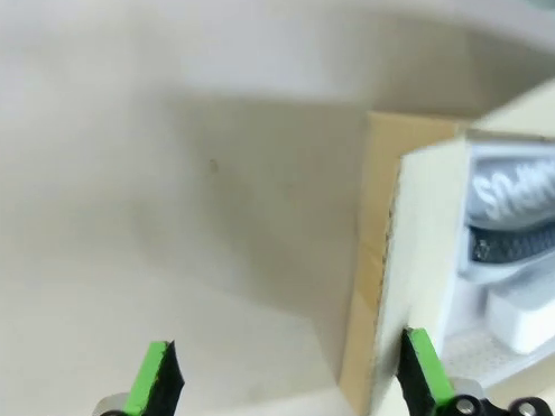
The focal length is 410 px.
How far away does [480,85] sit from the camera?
30.1 cm

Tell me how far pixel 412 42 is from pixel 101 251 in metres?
0.266

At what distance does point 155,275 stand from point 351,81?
0.634 ft

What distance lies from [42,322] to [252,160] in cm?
18.6

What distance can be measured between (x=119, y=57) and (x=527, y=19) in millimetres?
353

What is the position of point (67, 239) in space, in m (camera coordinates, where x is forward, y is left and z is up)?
(0.241, 0.137, -0.020)

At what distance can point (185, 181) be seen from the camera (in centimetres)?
26.8

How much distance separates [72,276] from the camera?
0.247 meters

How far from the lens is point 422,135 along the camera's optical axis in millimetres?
211

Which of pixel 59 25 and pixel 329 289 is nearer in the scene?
pixel 59 25

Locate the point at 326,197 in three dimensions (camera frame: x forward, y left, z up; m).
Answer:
(0.292, -0.036, 0.007)

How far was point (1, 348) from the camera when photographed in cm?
22.9

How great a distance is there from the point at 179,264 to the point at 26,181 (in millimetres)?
120

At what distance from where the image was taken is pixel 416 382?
119 mm

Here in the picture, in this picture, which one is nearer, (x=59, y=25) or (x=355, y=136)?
(x=59, y=25)

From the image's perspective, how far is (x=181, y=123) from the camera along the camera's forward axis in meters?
0.259

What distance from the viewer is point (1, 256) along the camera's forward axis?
220 millimetres

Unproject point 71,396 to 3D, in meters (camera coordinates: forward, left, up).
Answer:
(0.260, 0.156, -0.144)

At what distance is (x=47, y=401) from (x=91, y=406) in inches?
1.40

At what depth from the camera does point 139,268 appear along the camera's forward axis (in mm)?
268
